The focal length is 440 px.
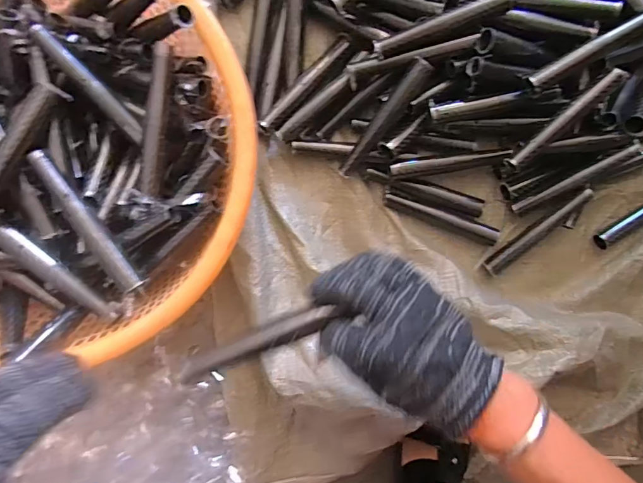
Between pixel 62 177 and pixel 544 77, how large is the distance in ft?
1.596

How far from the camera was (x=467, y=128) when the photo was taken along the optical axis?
0.498 meters

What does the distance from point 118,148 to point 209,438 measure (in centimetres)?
33.5

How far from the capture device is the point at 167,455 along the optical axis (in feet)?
1.654

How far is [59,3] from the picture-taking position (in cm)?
48.6

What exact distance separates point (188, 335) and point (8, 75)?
1.023 feet

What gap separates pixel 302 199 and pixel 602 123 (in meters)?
0.352

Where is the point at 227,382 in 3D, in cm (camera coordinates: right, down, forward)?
(-10.9, 16.5, 52.7)

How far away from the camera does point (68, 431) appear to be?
48.9 centimetres

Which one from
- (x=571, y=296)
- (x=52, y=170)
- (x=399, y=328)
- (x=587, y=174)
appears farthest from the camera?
(x=571, y=296)

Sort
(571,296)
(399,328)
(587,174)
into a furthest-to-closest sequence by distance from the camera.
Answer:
1. (571,296)
2. (587,174)
3. (399,328)

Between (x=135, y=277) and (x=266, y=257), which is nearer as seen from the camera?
(x=135, y=277)

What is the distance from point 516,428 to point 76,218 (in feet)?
1.308

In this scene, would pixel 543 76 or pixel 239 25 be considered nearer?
pixel 543 76

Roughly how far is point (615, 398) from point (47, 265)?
2.162 ft

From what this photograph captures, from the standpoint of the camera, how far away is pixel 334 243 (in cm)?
52.7

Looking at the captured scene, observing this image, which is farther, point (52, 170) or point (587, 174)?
point (587, 174)

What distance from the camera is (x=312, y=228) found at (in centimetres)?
51.9

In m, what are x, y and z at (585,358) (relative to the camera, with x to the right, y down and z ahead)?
(0.294, 0.130, 0.462)

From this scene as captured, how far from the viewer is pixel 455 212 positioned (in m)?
0.529

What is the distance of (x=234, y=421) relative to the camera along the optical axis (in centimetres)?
52.2

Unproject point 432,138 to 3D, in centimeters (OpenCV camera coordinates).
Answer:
(13.1, -12.0, 50.3)

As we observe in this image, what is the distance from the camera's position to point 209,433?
0.517 metres
